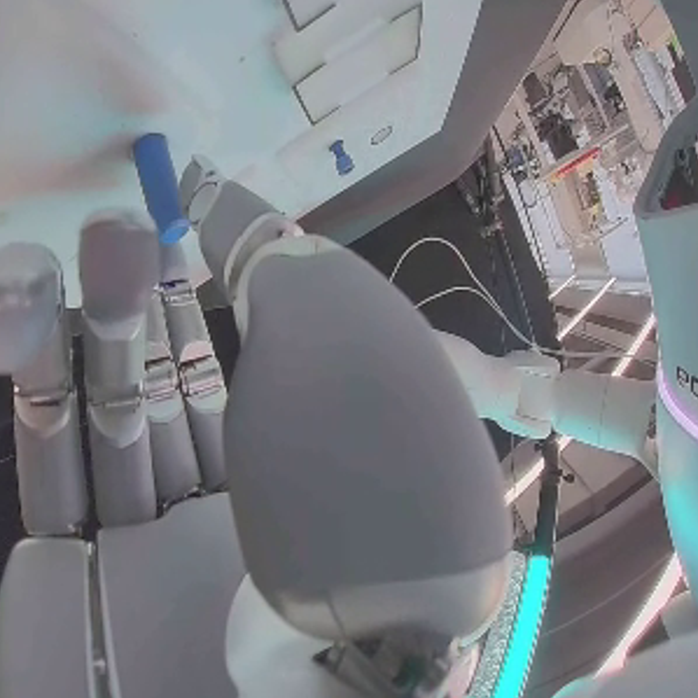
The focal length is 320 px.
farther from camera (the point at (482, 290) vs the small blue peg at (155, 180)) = point at (482, 290)
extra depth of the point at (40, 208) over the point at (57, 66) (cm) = 4.3
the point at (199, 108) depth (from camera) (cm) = 11.7
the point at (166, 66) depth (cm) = 8.6
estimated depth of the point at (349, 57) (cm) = 11.9
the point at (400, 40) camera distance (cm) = 12.3
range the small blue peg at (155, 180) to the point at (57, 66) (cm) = 5.5
